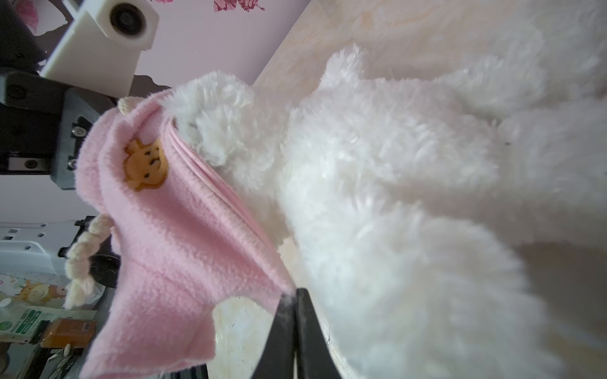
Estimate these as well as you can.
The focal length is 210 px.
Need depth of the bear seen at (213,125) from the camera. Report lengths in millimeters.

109 mm

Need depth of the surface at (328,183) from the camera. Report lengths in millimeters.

92 mm

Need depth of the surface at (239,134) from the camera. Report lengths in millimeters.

109 mm

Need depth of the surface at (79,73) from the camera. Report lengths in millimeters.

154 mm

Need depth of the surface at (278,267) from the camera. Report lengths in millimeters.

87 mm

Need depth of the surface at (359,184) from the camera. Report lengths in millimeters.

86 mm

